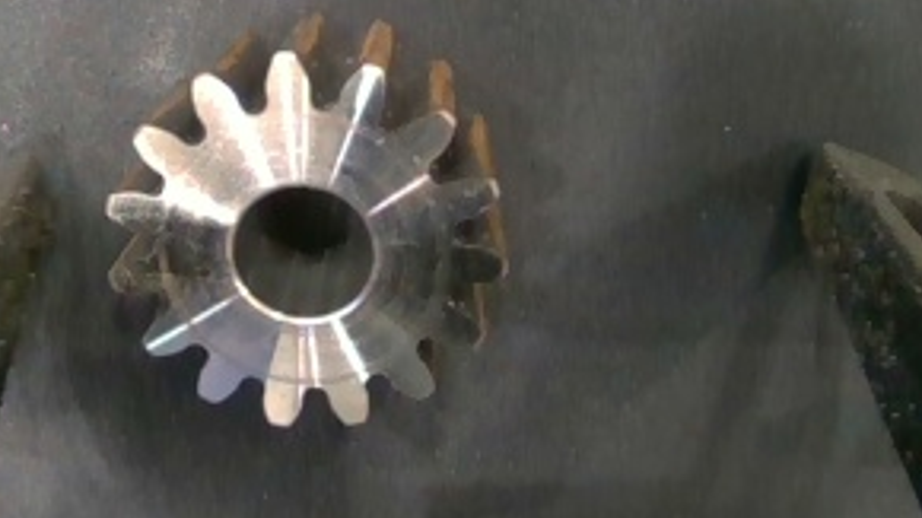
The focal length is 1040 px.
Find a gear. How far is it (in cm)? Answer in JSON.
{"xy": [319, 249], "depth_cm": 12.2}
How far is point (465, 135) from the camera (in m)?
0.120
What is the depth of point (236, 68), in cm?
12.1
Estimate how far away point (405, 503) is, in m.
0.147
